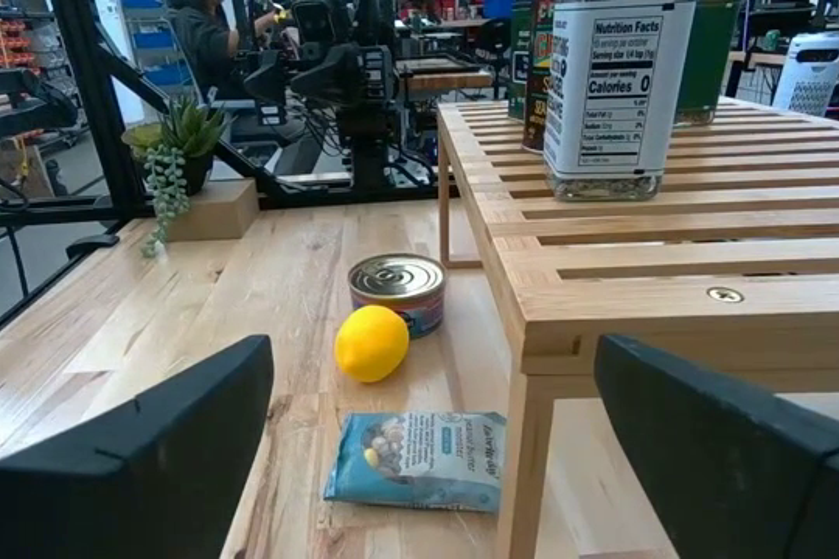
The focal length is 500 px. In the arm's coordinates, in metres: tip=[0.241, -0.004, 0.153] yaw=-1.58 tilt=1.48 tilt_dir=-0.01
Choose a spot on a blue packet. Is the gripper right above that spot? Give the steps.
Blue packet: at (420, 460)
Going straight down, the gripper lands: below the picture
Gap right in the picture ~ -0.001 m
Gap up in the picture ~ 0.116 m
Picture right, in the arm's axes = (cos(yaw), sin(yaw)) = (cos(-1.58), sin(-1.58)) = (-0.009, -1.000)
Picture up, in the arm's axes = (-sin(yaw), cos(yaw)) = (1.000, -0.009)
Move = gap right * picture right + gap up * picture up = -0.001 * (-0.009, -1.000) + 0.116 * (1.000, -0.009) = (0.116, 0.000) m
Target = tip + move = (0.241, -0.004) + (0.116, 0.000) = (0.357, -0.004) m
Length of the move = sqrt(0.116**2 + 0.000**2) = 0.116 m
Lined up (within 0.02 m)? 0.116 >= 0.02, so no
